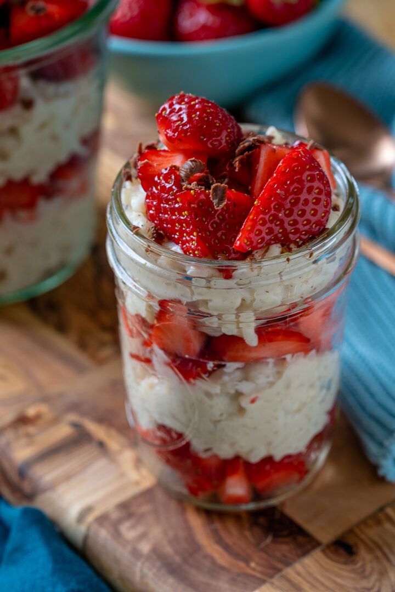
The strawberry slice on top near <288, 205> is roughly 22 mm across.
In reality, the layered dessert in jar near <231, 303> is 72 mm wide.
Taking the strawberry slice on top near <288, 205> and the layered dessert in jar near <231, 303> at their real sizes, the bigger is the layered dessert in jar.
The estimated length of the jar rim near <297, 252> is 74 mm.
